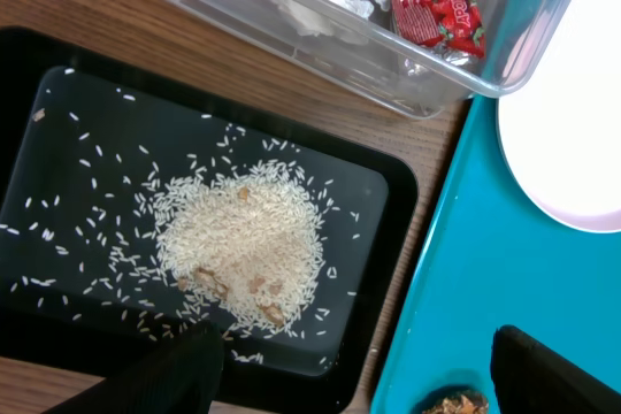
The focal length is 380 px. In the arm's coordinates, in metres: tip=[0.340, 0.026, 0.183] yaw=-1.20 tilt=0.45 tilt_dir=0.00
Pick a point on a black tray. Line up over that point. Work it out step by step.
Black tray: at (33, 337)
Going straight down, the gripper lands at: (314, 242)
Gap right in the image ~ -0.181 m
Gap up in the image ~ -0.057 m
Image right, in the arm's axes = (cos(yaw), sin(yaw)) = (cos(-1.20), sin(-1.20)) = (0.362, -0.932)
Image up, in the arm's axes = (-sin(yaw), cos(yaw)) = (0.932, 0.362)
Move = gap right * image right + gap up * image up = -0.181 * (0.362, -0.932) + (-0.057) * (0.932, 0.362) = (-0.119, 0.148) m
Target = tip + move = (0.340, 0.026) + (-0.119, 0.148) = (0.221, 0.174) m
Distance to move = sqrt((-0.119)**2 + 0.148**2) = 0.190 m
Lined up to begin with (within 0.02 m)? 0.190 >= 0.02, so no
